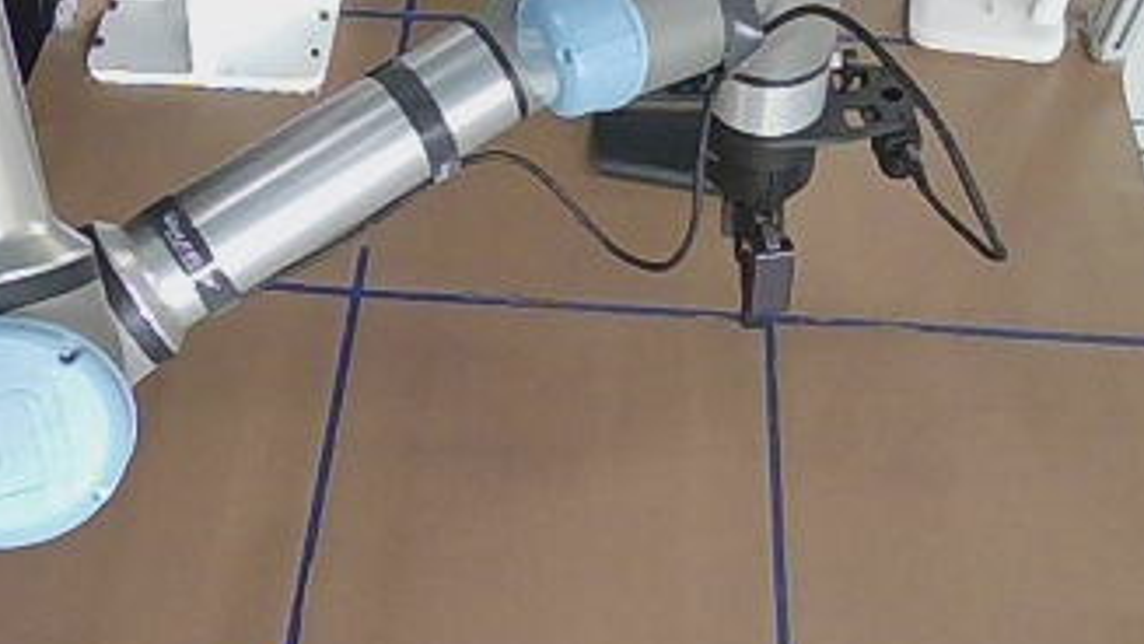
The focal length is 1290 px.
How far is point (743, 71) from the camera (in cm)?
77.4
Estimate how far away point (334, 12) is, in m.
1.472
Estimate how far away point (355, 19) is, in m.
1.482
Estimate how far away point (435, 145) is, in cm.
80.7
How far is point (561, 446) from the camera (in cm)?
115.9
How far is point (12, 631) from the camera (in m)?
1.058
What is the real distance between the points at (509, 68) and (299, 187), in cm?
15.1
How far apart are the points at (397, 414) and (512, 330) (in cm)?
14.0
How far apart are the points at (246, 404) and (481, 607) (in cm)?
29.6
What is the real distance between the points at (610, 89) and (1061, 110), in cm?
88.5
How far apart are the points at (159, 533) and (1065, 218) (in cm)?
93.0
